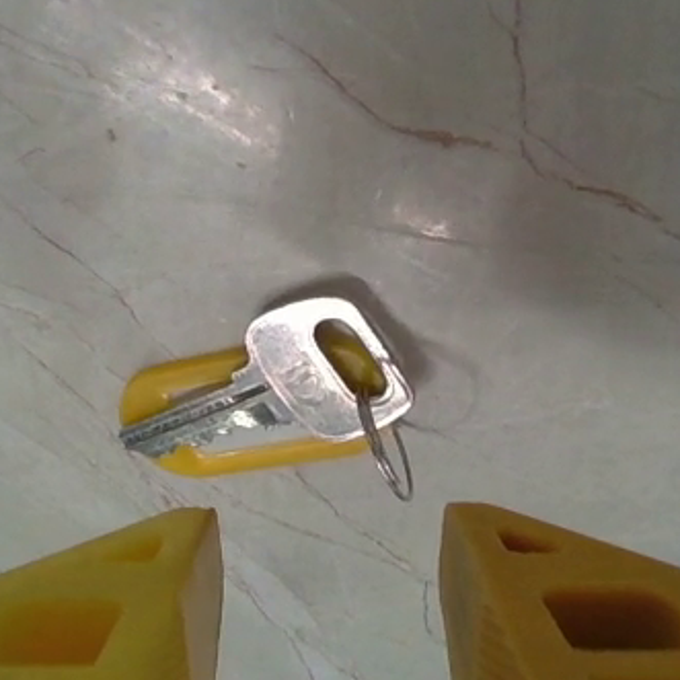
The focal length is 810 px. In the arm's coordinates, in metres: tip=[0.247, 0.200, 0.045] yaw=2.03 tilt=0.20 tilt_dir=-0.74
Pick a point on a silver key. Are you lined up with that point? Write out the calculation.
Silver key: at (290, 397)
Spot straight below the gripper: (366, 372)
Gap right in the image ~ -0.011 m
Gap up in the image ~ -0.007 m
Image right, in the arm's axes = (cos(yaw), sin(yaw)) = (cos(2.03), sin(2.03)) = (-0.443, 0.896)
Image up, in the arm's axes = (-sin(yaw), cos(yaw)) = (-0.896, -0.443)
Move = gap right * image right + gap up * image up = -0.011 * (-0.443, 0.896) + (-0.007) * (-0.896, -0.443) = (0.011, -0.007) m
Target = tip + move = (0.247, 0.200) + (0.011, -0.007) = (0.258, 0.193) m
Distance to move = sqrt(0.011**2 + (-0.007)**2) = 0.013 m
Lined up (within 0.02 m)? 0.013 < 0.02, so yes
